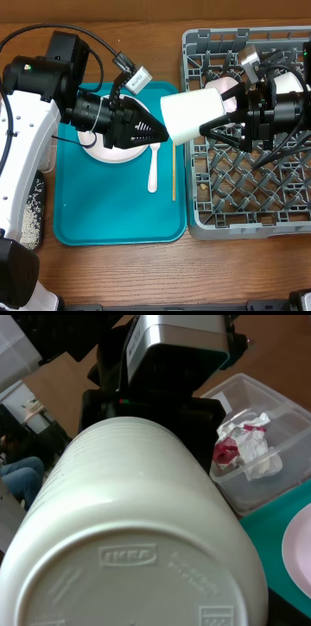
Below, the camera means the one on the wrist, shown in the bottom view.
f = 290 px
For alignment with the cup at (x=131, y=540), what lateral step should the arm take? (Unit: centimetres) 0.1 centimeters right
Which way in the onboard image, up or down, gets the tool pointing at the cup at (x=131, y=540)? up
